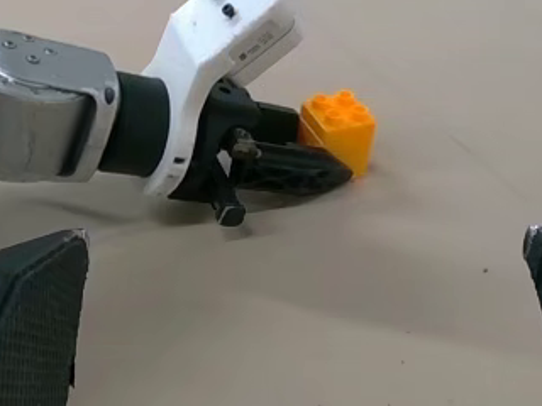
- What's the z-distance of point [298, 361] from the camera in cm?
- 26.9 centimetres.
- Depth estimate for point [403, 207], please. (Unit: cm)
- 36.1 centimetres.
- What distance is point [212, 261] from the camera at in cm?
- 31.3 centimetres.
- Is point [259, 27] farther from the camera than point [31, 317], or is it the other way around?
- Point [259, 27].
